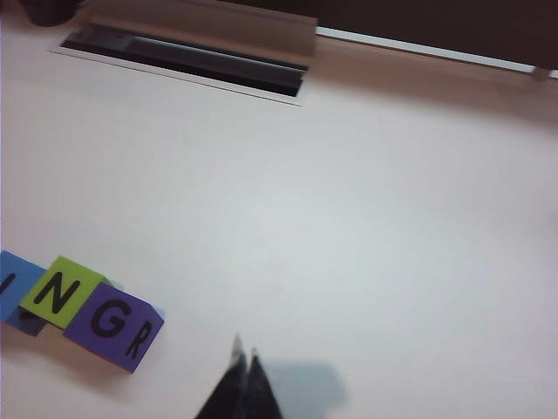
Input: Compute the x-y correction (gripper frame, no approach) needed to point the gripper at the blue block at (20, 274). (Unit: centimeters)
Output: left by 22.4 cm and down by 14.7 cm
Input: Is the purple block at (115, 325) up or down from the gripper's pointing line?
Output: down
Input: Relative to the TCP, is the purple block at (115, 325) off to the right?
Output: no
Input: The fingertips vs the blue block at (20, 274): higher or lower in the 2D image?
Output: lower
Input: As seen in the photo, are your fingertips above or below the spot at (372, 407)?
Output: above
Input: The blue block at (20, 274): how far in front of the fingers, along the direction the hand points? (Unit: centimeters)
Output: around 19.7 cm
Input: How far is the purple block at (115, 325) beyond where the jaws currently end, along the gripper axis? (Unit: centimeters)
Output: around 16.0 cm
